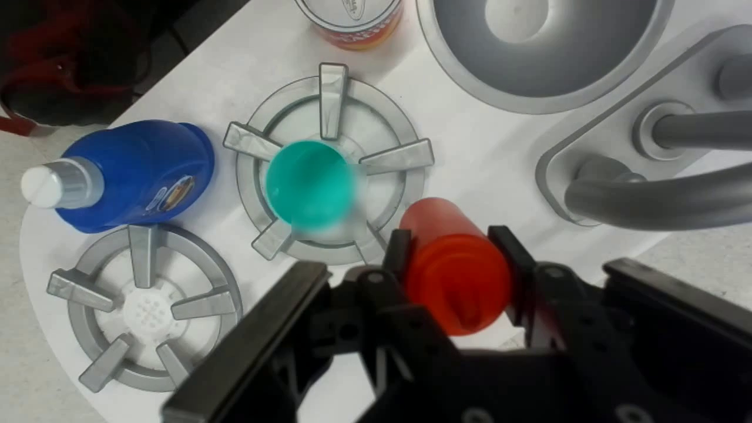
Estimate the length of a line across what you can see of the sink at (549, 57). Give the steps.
Physical size ≈ 13.6 cm
Endpoints: (435, 57), (646, 57)
Size in the image = 646 - 435 = 211 px
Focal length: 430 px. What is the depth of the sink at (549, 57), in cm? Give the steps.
Distance = focal length · physical size / size in the image = 430 · 13.6 / 211 = 27.7 cm
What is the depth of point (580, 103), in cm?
28.5
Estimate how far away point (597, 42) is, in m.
0.296
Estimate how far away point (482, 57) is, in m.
0.305
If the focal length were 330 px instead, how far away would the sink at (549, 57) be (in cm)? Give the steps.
Distance = focal length · physical size / size in the image = 330 · 13.6 / 211 = 21.3 cm
